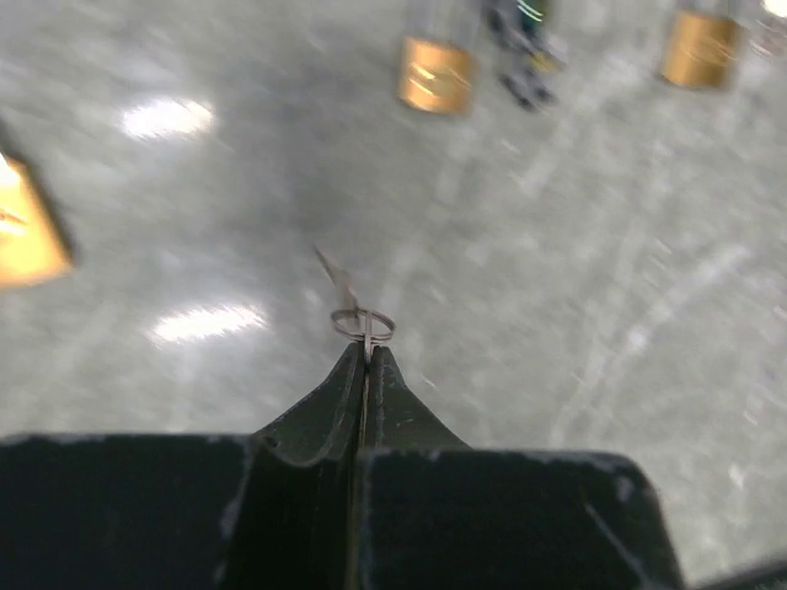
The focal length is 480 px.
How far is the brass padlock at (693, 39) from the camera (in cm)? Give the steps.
Real size: about 3.5 cm
Endpoints: (671, 33), (735, 51)
Size in the image = sqrt((735 - 671)^2 + (51 - 33)^2) = 66 px
Depth = focal length * real size / size in the image = 480 * 3.5 / 66 = 25.5 cm
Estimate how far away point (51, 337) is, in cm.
21.3
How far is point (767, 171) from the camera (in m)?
0.289
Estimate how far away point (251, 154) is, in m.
0.211
